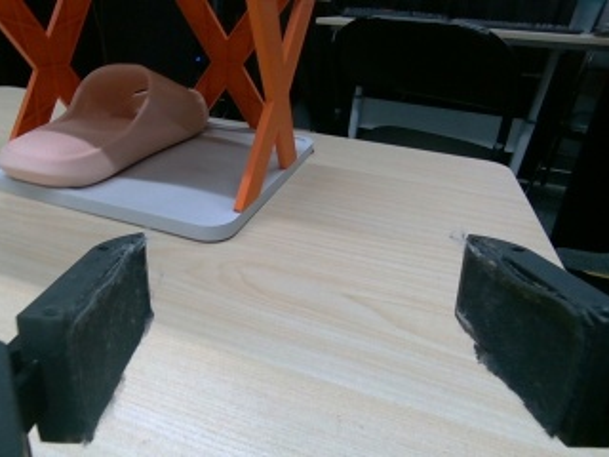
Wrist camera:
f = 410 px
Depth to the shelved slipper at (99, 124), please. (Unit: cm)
36.8 centimeters
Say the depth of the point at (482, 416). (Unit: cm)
18.7 centimeters
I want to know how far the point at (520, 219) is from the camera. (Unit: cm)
37.4 centimeters
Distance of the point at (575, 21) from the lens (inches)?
69.9 inches
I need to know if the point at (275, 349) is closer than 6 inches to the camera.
Nope
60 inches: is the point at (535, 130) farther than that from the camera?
Yep
